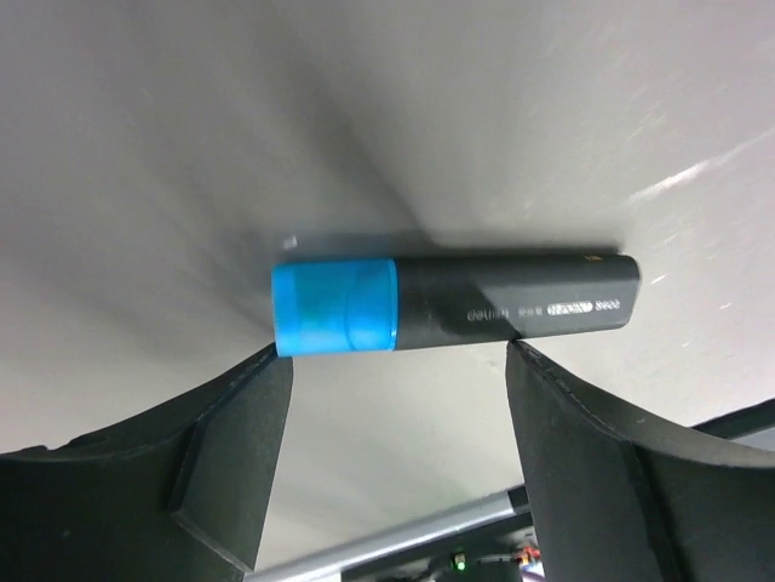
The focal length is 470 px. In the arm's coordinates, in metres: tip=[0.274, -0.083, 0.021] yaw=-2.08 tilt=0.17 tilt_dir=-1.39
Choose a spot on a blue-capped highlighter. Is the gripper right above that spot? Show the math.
Blue-capped highlighter: at (365, 303)
Spot straight below the gripper: (393, 330)
Offset right in the picture ≈ -0.009 m
Offset up in the picture ≈ 0.030 m
Picture right, in the arm's axes = (cos(yaw), sin(yaw)) = (cos(-2.08), sin(-2.08)) = (-0.487, -0.873)
Picture up, in the arm's axes = (-sin(yaw), cos(yaw)) = (0.873, -0.487)
Move = offset right × picture right + offset up × picture up = -0.009 × (-0.487, -0.873) + 0.030 × (0.873, -0.487) = (0.031, -0.007) m
Target = tip + move = (0.274, -0.083) + (0.031, -0.007) = (0.305, -0.090) m
Length of the move = √(0.031² + (-0.007)²) = 0.032 m
Lined up (within 0.02 m)? 0.032 ≥ 0.02, so no
